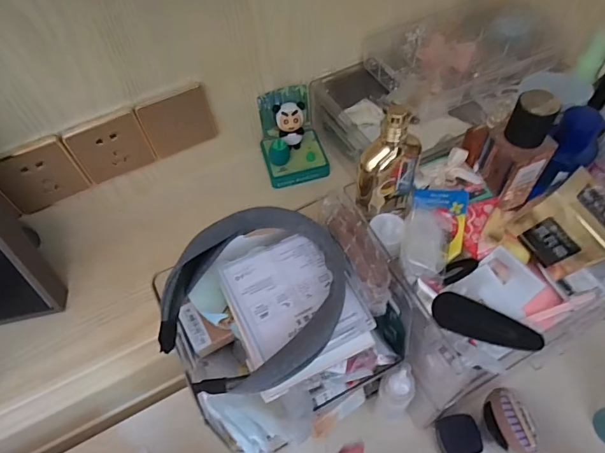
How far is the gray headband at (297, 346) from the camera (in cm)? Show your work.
Edges: (160, 301), (344, 301)
True size ≈ 14.4 cm
Apparent size = 344 - 160 = 184 px
Focal length ≈ 440 px
Distance = focal length * true size / apparent size = 440 * 14.4 / 184 = 34.4 cm
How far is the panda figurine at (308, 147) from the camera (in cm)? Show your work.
Edges: (275, 89), (303, 183)
True size ≈ 13.6 cm
Apparent size = sqrt((303 - 275)^2 + (183 - 89)^2) = 98 px
Distance = focal length * true size / apparent size = 440 * 13.6 / 98 = 61.1 cm
